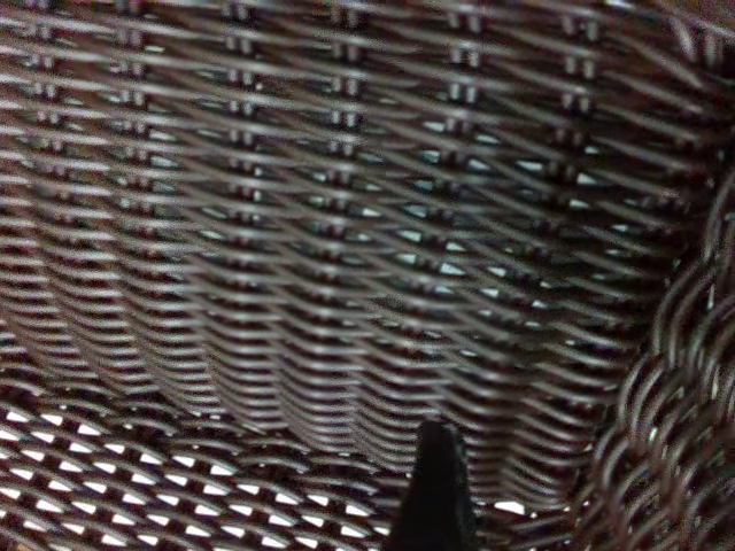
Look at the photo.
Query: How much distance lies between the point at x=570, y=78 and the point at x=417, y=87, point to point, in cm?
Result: roughly 3.2 cm
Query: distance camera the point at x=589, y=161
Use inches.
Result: roughly 5.9 in
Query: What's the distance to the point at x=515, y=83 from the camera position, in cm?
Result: roughly 14.7 cm
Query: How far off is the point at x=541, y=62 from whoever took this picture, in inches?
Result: roughly 5.7 in
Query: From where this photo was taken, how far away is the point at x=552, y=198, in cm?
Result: roughly 15.7 cm
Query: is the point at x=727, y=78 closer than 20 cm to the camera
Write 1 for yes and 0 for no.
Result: 1
